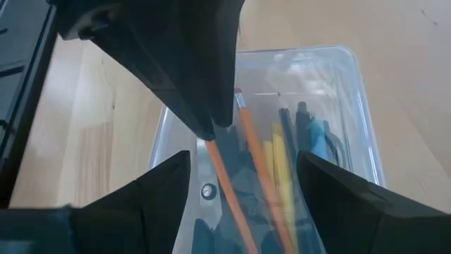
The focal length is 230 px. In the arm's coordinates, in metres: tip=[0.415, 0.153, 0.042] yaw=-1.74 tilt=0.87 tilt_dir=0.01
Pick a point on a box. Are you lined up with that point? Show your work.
Box: pixel (239, 219)
Where the gripper would land if lowered vertically: (254, 185)
Error right in the image ≈ -0.011 m
Error up in the image ≈ -0.019 m
Image right, in the arm's axes = (cos(yaw), sin(yaw)) = (cos(-1.74), sin(-1.74)) = (-0.168, -0.986)
Image up, in the arm's axes = (-sin(yaw), cos(yaw)) = (0.986, -0.168)
Move = error right * image right + error up * image up = -0.011 * (-0.168, -0.986) + (-0.019) * (0.986, -0.168) = (-0.017, 0.014) m
New position = tip + move = (0.415, 0.153) + (-0.017, 0.014) = (0.398, 0.167) m
Length of the move = sqrt((-0.017)^2 + 0.014^2) = 0.022 m
Lined up (within 0.02 m)? 0.022 >= 0.02, so no
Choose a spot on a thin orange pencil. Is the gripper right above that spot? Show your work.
Thin orange pencil: pixel (229, 190)
Where the gripper would land if lowered vertically: (254, 185)
Error right in the image ≈ -0.017 m
Error up in the image ≈ -0.003 m
Image right, in the arm's axes = (cos(yaw), sin(yaw)) = (cos(-1.74), sin(-1.74)) = (-0.168, -0.986)
Image up, in the arm's axes = (-sin(yaw), cos(yaw)) = (0.986, -0.168)
Move = error right * image right + error up * image up = -0.017 * (-0.168, -0.986) + (-0.003) * (0.986, -0.168) = (0.000, 0.017) m
New position = tip + move = (0.415, 0.153) + (0.000, 0.017) = (0.415, 0.170) m
Length of the move = sqrt(0.000^2 + 0.017^2) = 0.017 m
Lined up (within 0.02 m)? 0.017 < 0.02, so yes
